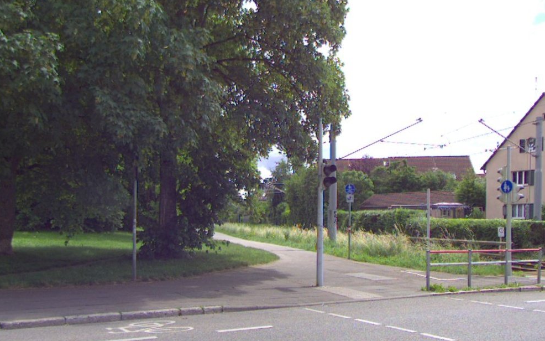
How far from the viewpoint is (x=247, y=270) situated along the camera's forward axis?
14.9m

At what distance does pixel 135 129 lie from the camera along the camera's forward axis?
32.7 ft

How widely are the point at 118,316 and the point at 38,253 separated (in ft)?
27.2

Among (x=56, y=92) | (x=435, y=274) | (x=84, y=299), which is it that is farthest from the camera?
(x=435, y=274)

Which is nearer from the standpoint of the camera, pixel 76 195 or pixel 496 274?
pixel 76 195

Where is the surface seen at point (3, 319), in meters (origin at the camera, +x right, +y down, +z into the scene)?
(-3.99, 2.09, 7.55)

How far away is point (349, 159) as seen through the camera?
76649mm

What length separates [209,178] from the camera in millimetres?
16068

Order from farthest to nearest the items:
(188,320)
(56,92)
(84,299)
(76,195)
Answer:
(76,195) → (56,92) → (84,299) → (188,320)

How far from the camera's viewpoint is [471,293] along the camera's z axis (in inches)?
508

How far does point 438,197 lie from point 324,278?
4600cm

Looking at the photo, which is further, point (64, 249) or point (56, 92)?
point (64, 249)

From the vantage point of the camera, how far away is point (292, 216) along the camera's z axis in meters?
76.3

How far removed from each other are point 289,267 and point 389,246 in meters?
6.95

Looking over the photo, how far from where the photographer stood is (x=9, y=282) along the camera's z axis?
10810 millimetres

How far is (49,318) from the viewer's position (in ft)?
26.0

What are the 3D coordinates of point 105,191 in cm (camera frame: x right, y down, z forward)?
(-378, 44, 1198)

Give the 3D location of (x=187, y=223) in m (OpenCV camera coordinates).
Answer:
(-2.57, 1.53, 16.15)

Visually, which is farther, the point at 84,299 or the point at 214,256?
the point at 214,256

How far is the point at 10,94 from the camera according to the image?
9.24 meters

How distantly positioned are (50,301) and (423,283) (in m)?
8.91

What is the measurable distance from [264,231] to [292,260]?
19918 mm

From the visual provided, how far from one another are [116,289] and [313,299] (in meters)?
4.06
